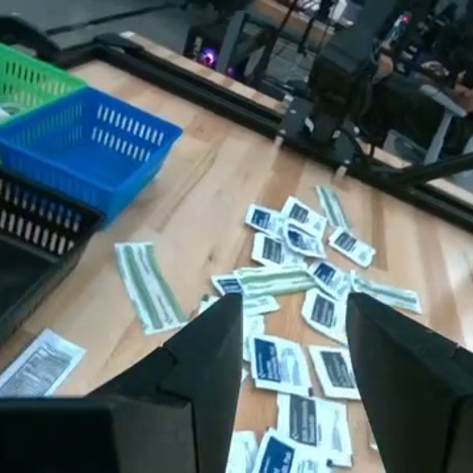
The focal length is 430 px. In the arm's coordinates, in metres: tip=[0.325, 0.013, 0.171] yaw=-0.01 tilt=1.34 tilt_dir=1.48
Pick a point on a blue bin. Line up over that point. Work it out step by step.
Blue bin: pixel (88, 145)
Going straight down, the gripper lands: below the picture
Offset right in the picture ≈ -0.157 m
Offset up in the picture ≈ 0.357 m
Picture right, in the arm's axes = (cos(yaw), sin(yaw)) = (cos(-0.01), sin(-0.01)) = (1.000, -0.010)
Picture up, in the arm's axes = (-sin(yaw), cos(yaw)) = (0.010, 1.000)
Move = offset right · picture right + offset up · picture up = -0.157 · (1.000, -0.010) + 0.357 · (0.010, 1.000) = (-0.153, 0.359) m
New position = tip + move = (0.325, 0.013) + (-0.153, 0.359) = (0.172, 0.372) m
Length of the move = √((-0.153)² + 0.359²) = 0.390 m
Already lined up (within 0.02 m)? 0.390 ≥ 0.02, so no
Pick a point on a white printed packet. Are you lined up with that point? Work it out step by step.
White printed packet: pixel (348, 245)
Going straight down, the gripper lands: below the picture
Offset right in the picture ≈ 0.156 m
Offset up in the picture ≈ 0.337 m
Picture right, in the arm's axes = (cos(yaw), sin(yaw)) = (cos(-0.01), sin(-0.01)) = (1.000, -0.010)
Picture up, in the arm's axes = (-sin(yaw), cos(yaw)) = (0.010, 1.000)
Move = offset right · picture right + offset up · picture up = 0.156 · (1.000, -0.010) + 0.337 · (0.010, 1.000) = (0.159, 0.335) m
New position = tip + move = (0.325, 0.013) + (0.159, 0.335) = (0.484, 0.348) m
Length of the move = √(0.159² + 0.335²) = 0.371 m
Lined up (within 0.02 m)? 0.371 ≥ 0.02, so no
